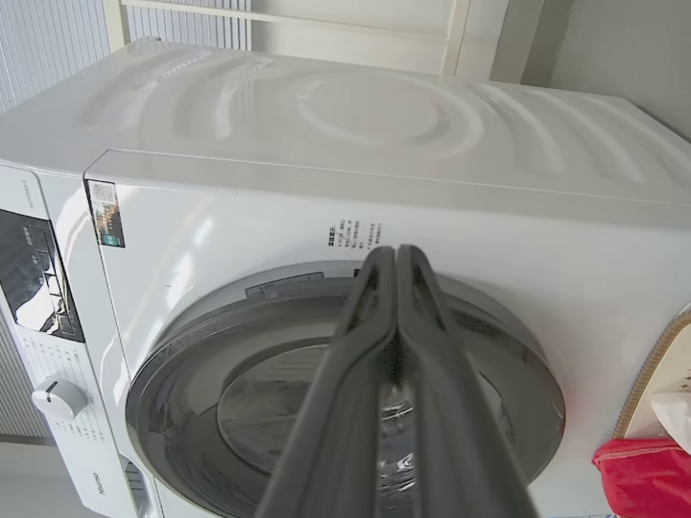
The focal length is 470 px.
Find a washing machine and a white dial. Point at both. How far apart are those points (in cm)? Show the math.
Washing machine: pixel (187, 190), depth: about 40.5 cm
White dial: pixel (59, 398), depth: about 53.2 cm
Gap in the image plane: about 30.2 cm
Depth gap = 53.2 - 40.5 = 12.7 cm
Distance = sqrt(gap in the image plane^2 + depth gap^2) = sqrt(30.2^2 + 12.7^2) = 32.8 cm
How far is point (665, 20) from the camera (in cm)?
76.3
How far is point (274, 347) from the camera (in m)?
0.48
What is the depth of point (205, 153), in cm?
45.2
